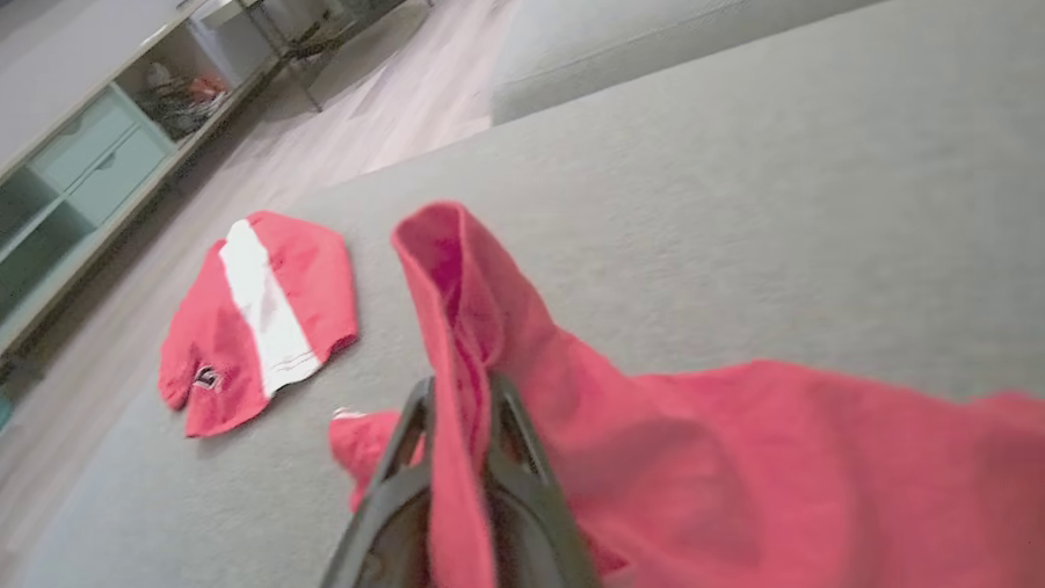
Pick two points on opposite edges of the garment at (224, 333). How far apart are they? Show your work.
Actual size ~ 18.1 cm
Edges: (159, 382), (343, 247)
Size in the image = sqrt((343 - 159)**2 + (382 - 247)**2) = 228 px
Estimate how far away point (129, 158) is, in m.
2.12
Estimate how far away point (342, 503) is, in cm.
28.4
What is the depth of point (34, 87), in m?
2.14
